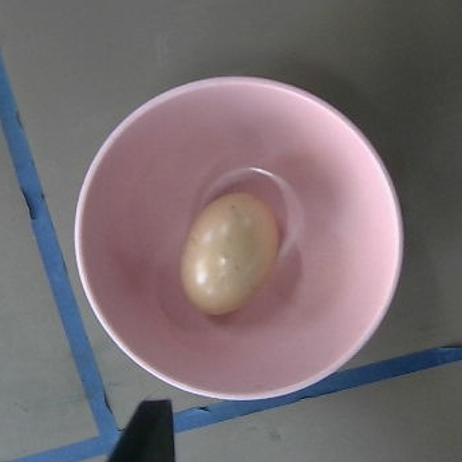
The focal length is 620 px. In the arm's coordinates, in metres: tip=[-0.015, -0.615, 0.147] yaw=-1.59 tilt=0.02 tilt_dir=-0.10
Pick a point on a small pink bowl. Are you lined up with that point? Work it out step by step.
Small pink bowl: pixel (334, 310)
Spot straight below the gripper: (337, 292)
Error right in the image ~ -0.001 m
Error up in the image ~ -0.007 m
Image right, in the arm's axes = (cos(yaw), sin(yaw)) = (cos(-1.59), sin(-1.59)) = (-0.019, -1.000)
Image up, in the arm's axes = (-sin(yaw), cos(yaw)) = (1.000, -0.019)
Move = error right * image right + error up * image up = -0.001 * (-0.019, -1.000) + (-0.007) * (1.000, -0.019) = (-0.007, 0.001) m
Target = tip + move = (-0.015, -0.615) + (-0.007, 0.001) = (-0.022, -0.614) m
Length of the move = sqrt((-0.007)**2 + 0.001**2) = 0.007 m
Lined up (within 0.02 m)? 0.007 < 0.02, so yes
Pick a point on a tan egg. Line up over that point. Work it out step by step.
Tan egg: pixel (229, 255)
Spot straight below the gripper: (337, 292)
Error right in the image ~ -0.048 m
Error up in the image ~ 0.019 m
Image right, in the arm's axes = (cos(yaw), sin(yaw)) = (cos(-1.59), sin(-1.59)) = (-0.019, -1.000)
Image up, in the arm's axes = (-sin(yaw), cos(yaw)) = (1.000, -0.019)
Move = error right * image right + error up * image up = -0.048 * (-0.019, -1.000) + 0.019 * (1.000, -0.019) = (0.020, 0.048) m
Target = tip + move = (-0.015, -0.615) + (0.020, 0.048) = (0.005, -0.567) m
Length of the move = sqrt(0.020**2 + 0.048**2) = 0.052 m
Lined up before the move (within 0.02 m)? 0.052 >= 0.02, so no
